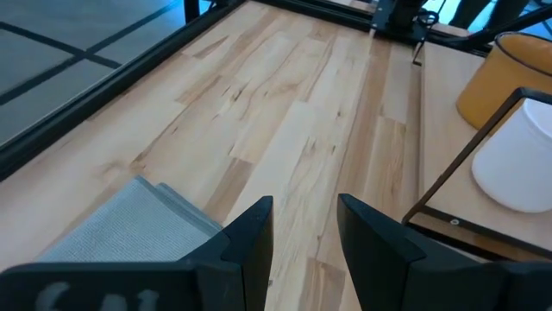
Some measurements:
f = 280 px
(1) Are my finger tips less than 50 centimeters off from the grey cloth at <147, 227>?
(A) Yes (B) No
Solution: (A)
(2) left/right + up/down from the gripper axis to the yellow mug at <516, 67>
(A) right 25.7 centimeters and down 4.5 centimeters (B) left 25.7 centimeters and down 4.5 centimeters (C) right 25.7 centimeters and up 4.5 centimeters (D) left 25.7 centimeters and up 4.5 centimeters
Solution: (C)
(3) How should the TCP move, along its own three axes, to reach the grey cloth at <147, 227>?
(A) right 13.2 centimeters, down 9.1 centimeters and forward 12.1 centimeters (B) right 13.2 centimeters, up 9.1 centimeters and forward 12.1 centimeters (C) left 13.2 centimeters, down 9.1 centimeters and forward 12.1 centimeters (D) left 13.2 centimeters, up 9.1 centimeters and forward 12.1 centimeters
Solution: (C)
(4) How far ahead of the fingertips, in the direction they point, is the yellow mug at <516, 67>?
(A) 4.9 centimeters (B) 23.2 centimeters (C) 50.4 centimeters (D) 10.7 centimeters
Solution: (B)
